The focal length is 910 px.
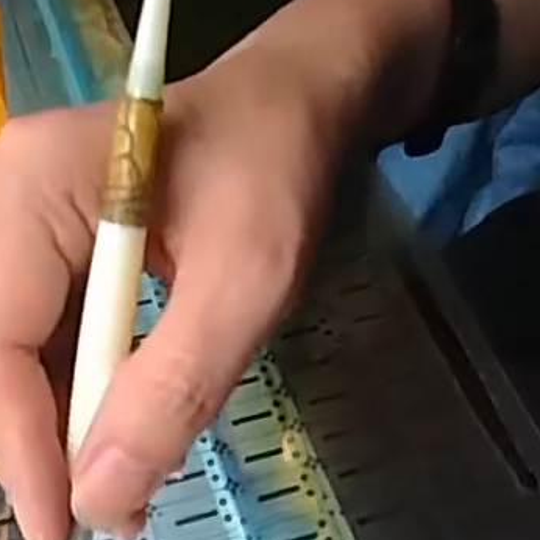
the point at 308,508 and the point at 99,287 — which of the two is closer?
the point at 99,287

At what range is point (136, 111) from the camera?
176mm

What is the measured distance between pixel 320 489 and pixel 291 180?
0.07m

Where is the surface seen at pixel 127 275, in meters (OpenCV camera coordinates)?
(-0.029, 0.001, 0.182)

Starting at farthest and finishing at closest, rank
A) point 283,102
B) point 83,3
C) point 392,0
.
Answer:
point 83,3 > point 392,0 > point 283,102

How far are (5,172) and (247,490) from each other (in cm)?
9.3

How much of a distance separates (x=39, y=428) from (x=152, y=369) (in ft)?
0.08

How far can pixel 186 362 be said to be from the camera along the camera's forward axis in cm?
17.5

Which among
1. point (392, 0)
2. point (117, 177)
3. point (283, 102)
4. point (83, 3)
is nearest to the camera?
point (117, 177)

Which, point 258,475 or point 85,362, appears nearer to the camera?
point 85,362

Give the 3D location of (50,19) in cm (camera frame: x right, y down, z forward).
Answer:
(-7.7, -8.8, 31.2)

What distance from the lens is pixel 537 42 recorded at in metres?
0.33

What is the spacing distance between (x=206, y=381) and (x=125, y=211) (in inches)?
1.45

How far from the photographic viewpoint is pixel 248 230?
0.605 ft

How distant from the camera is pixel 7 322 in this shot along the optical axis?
0.17 meters

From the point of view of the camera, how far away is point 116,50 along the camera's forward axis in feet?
0.99

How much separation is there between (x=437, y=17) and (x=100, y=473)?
0.566 feet

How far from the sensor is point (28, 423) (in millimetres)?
177

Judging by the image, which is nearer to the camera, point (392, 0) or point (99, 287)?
point (99, 287)

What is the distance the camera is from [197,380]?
0.17 meters

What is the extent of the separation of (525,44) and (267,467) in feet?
0.60

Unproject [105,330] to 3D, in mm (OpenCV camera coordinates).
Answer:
(-33, 12, 184)

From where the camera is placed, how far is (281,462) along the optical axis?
221 mm
